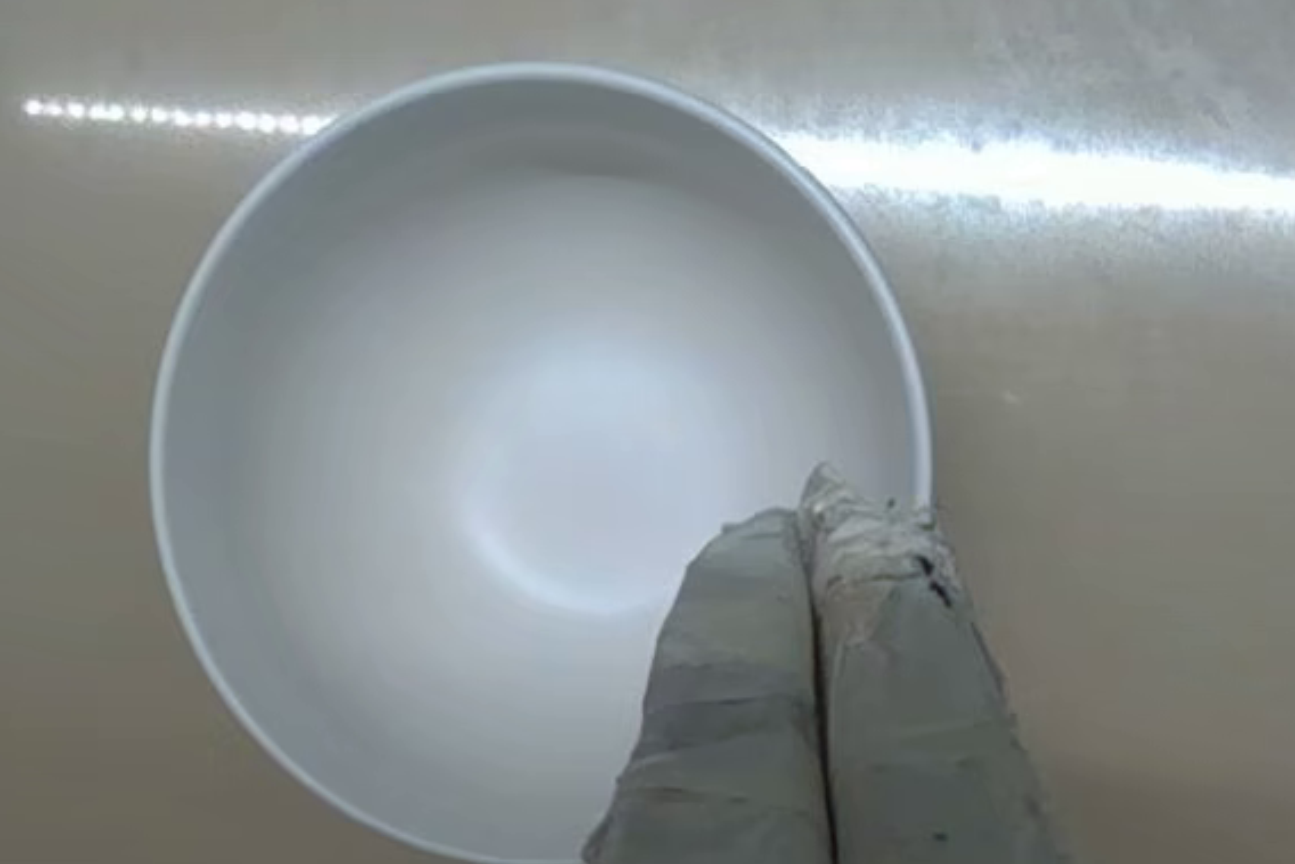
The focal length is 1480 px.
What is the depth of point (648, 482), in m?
0.265
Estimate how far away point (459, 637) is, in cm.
25.3
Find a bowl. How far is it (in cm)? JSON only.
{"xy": [534, 345], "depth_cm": 26.2}
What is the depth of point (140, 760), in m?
0.291
